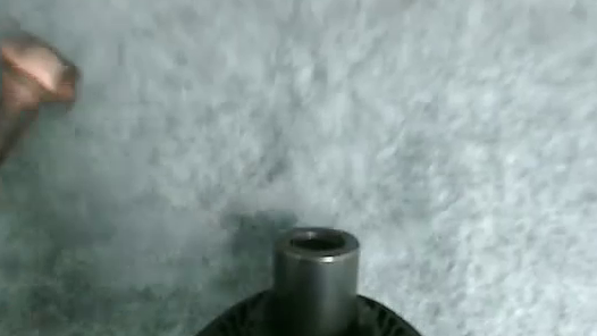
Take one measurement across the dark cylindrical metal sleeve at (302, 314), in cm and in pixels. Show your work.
Physical span ~ 1.9 cm
Edge pixels: (270, 313), (356, 316)
Span in pixels = sqrt((356 - 270)**2 + (316 - 313)**2) = 86 px
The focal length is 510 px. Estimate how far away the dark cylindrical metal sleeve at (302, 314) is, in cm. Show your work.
Depth = focal length * physical span / span in pixels = 510 * 1.9 / 86 = 11.3 cm
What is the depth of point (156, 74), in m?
0.128
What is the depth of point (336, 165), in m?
0.131
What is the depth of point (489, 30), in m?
0.133
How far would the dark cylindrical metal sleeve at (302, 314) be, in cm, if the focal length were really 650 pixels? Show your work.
Depth = focal length * physical span / span in pixels = 650 * 1.9 / 86 = 14.4 cm
